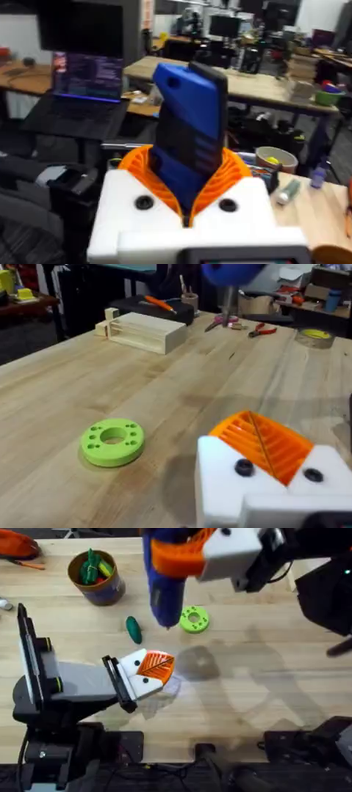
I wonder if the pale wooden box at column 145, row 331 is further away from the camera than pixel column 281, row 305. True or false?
false
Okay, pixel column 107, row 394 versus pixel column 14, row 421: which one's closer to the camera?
pixel column 14, row 421
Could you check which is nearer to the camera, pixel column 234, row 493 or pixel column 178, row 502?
pixel column 234, row 493
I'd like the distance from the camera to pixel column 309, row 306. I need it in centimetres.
201.9 cm
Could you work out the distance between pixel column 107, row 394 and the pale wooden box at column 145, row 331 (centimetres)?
25.7 cm
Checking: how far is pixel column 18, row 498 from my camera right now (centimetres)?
32.3 cm
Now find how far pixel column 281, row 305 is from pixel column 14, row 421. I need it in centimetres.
206.3 cm
